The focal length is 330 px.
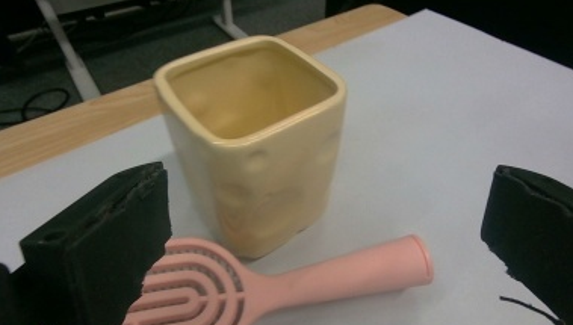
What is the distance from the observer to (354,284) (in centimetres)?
18.3

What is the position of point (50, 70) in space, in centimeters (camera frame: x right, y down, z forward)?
(-103.0, -40.3, 145.4)

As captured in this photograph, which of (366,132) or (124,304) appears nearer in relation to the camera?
(124,304)

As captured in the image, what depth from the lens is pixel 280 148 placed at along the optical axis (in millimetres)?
153

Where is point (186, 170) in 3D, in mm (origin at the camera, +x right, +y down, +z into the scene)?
(-61, 5, 202)

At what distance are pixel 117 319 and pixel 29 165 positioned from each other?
29.9cm

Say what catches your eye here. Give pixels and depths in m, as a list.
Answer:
- pink brush (277,281): 0.187 m

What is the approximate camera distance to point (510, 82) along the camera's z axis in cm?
37.0

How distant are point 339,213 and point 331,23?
0.355m

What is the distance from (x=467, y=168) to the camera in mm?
280

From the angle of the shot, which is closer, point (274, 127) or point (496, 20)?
point (274, 127)

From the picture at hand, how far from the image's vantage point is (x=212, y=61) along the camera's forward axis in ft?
0.636

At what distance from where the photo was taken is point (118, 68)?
4.861 feet

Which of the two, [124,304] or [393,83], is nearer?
[124,304]

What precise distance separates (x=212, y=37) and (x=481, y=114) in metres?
1.591

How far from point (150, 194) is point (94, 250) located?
2.1cm

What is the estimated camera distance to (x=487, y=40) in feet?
1.433

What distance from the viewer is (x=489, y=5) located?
616 mm
